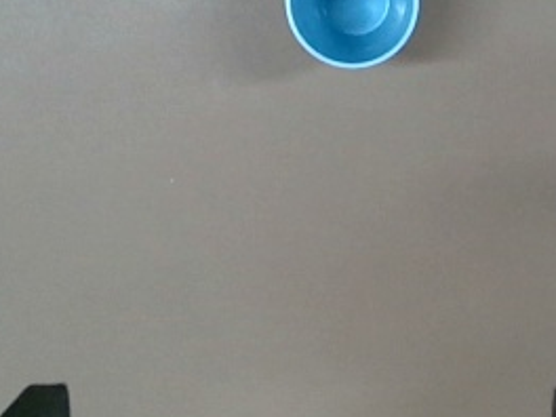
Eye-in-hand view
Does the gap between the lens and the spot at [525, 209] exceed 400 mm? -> yes
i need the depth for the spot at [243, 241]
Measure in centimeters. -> ~61.6 cm
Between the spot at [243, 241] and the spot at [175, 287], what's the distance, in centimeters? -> ~6.3 cm
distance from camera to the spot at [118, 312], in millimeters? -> ~640 mm
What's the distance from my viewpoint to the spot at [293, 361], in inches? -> ~25.0 in
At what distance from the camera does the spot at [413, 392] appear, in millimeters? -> ~631 mm
